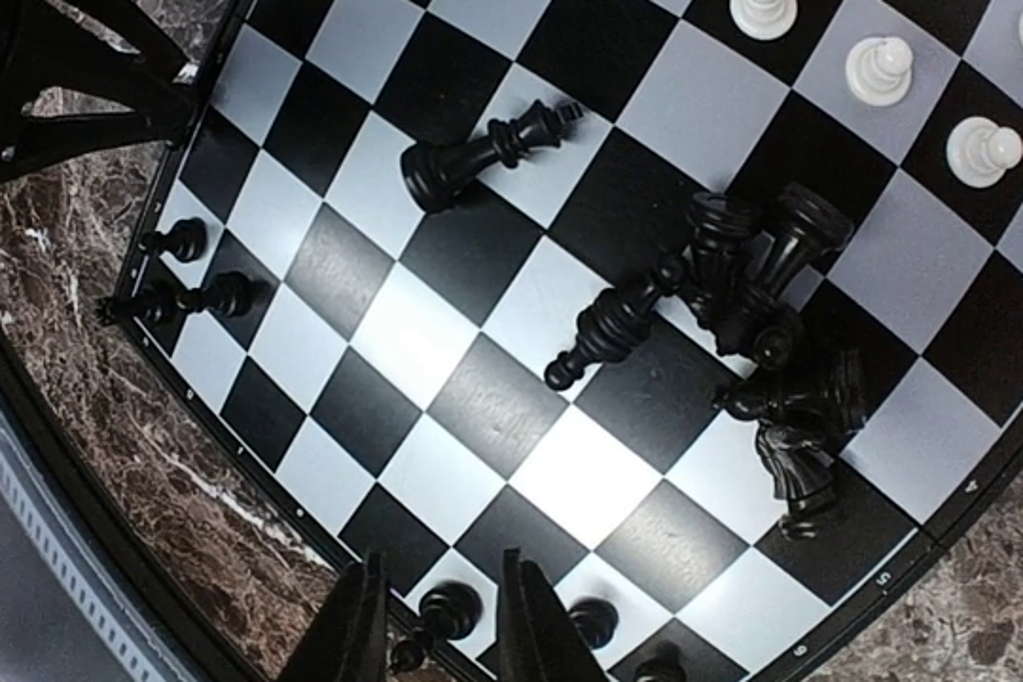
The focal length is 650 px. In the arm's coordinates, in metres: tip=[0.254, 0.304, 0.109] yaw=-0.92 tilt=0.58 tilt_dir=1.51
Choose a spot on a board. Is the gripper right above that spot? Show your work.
Board: pixel (419, 324)
Spot straight below the gripper: (577, 434)
Gap right in the image: about -0.047 m
Gap up in the image: about 0.027 m
Image right, in the arm's axes = (cos(yaw), sin(yaw)) = (cos(-0.92), sin(-0.92)) = (0.606, -0.796)
Image up, in the arm's axes = (-sin(yaw), cos(yaw)) = (0.796, 0.606)
Move = gap right * image right + gap up * image up = -0.047 * (0.606, -0.796) + 0.027 * (0.796, 0.606) = (-0.007, 0.054) m
New position = tip + move = (0.254, 0.304) + (-0.007, 0.054) = (0.247, 0.358) m
Distance to move = sqrt((-0.007)^2 + 0.054^2) = 0.054 m
Lined up (within 0.02 m)? 0.054 >= 0.02, so no
